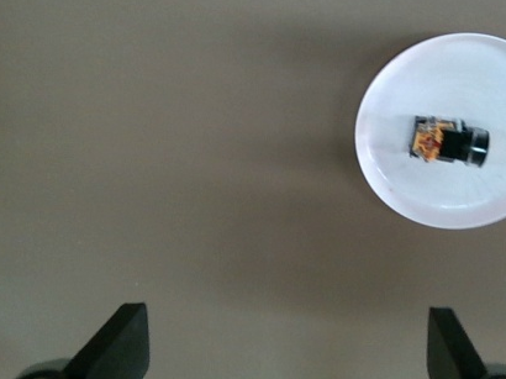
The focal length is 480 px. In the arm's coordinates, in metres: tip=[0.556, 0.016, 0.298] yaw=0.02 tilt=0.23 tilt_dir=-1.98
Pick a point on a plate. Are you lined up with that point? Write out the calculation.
Plate: at (481, 80)
Going straight down, the gripper lands at: (340, 106)
Offset right in the picture ≈ 0.126 m
Offset up in the picture ≈ 0.026 m
Picture right, in the arm's axes = (cos(yaw), sin(yaw)) = (cos(0.02), sin(0.02)) = (1.000, 0.020)
Picture up, in the arm's axes = (-sin(yaw), cos(yaw)) = (-0.020, 1.000)
Move = offset right · picture right + offset up · picture up = 0.126 · (1.000, 0.020) + 0.026 · (-0.020, 1.000) = (0.125, 0.029) m
Target = tip + move = (0.556, 0.016) + (0.125, 0.029) = (0.681, 0.045) m
Length of the move = √(0.125² + 0.029²) = 0.128 m
Lined up (within 0.02 m)? 0.128 ≥ 0.02, so no
